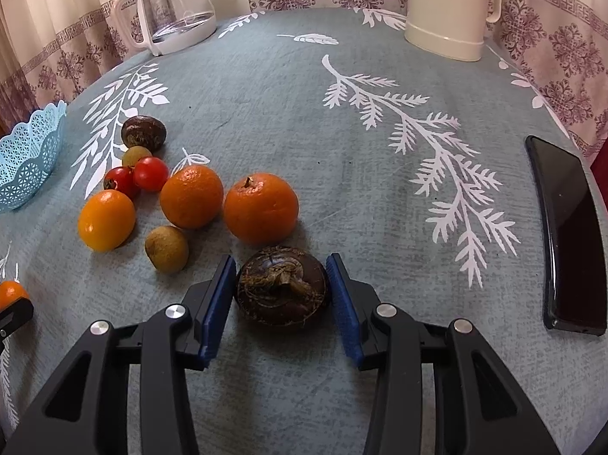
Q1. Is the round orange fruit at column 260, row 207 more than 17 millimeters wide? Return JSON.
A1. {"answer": true}

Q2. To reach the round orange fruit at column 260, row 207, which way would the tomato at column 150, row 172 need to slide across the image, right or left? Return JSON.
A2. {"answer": "right"}

